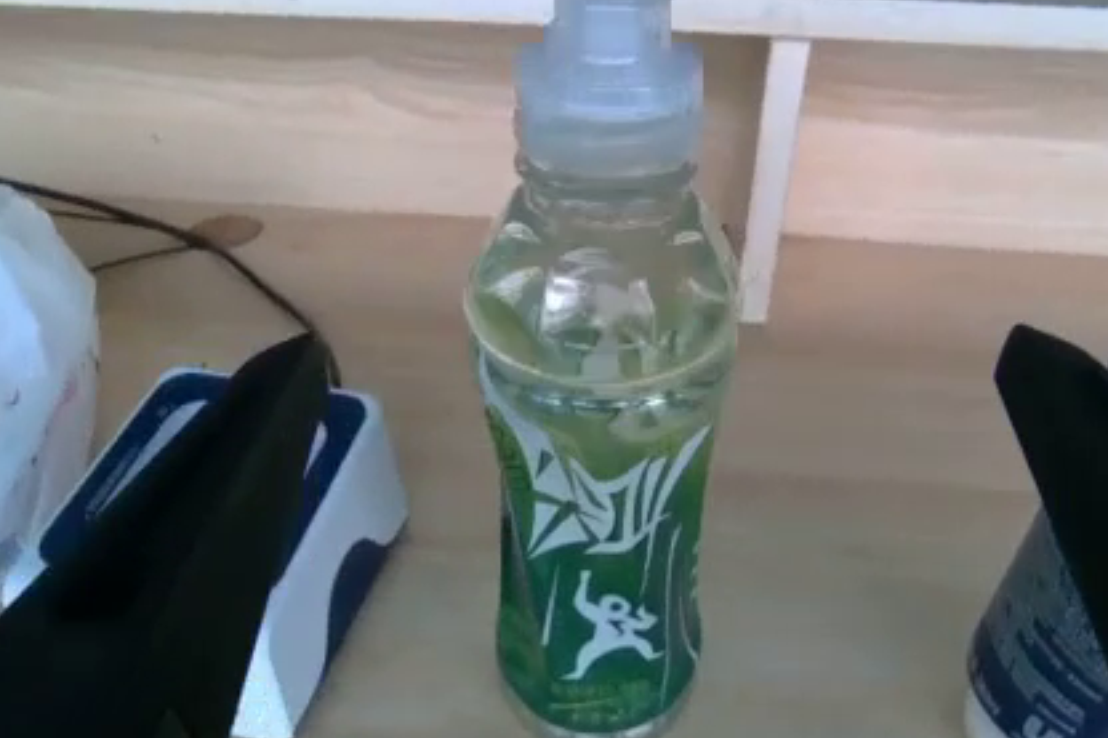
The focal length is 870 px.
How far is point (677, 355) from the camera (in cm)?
19.5
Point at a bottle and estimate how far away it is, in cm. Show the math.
Position in the image: (603, 273)
Edges: (475, 366), (731, 366)
Span in pixels = 731 - 475 = 256 px
True span ~ 6.0 cm
Distance from the camera = focal length * true span / span in pixels = 870 * 6.0 / 256 = 20.4 cm
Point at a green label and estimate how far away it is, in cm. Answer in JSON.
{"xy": [603, 483], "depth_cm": 21.3}
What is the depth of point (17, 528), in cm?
34.9
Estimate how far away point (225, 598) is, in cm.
8.7
